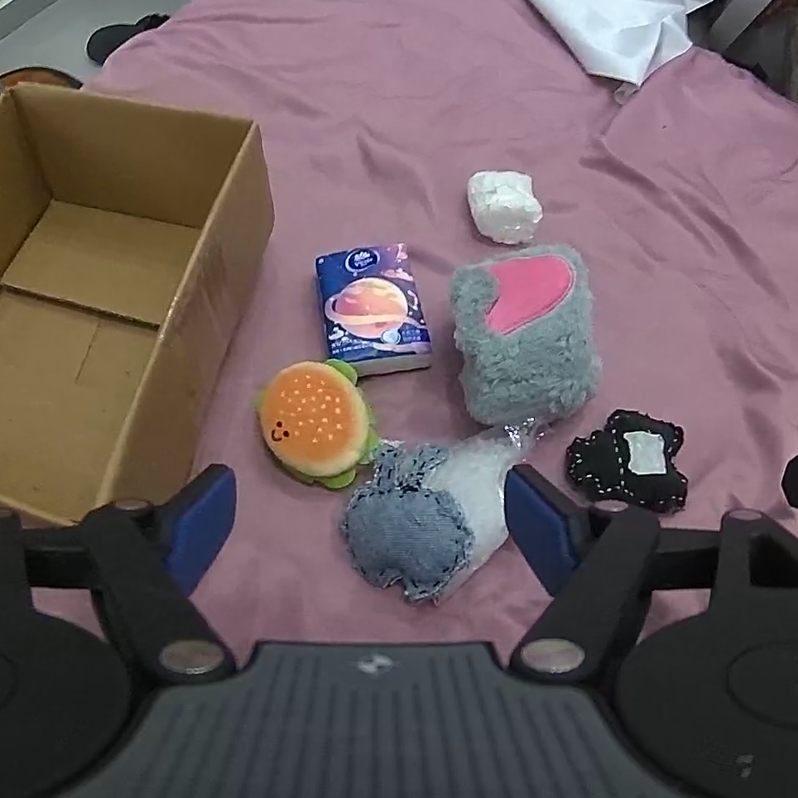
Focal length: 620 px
Prompt: If a horizontal line sweeps up the photo from its bottom edge, which would it touch first, the white wad or the burger plush?
Response: the burger plush

Prompt: Would the left-right distance between the white wad and the tissue pack start shrinking if the white wad rolled toward the right of the picture?
Response: no

Prompt: Would a robot be mistaken if it reported that the white wad appears left of the burger plush in the camera image?
Response: yes

Prompt: Cutting away the image from the top down, is the burger plush gone before the white wad?
Response: no

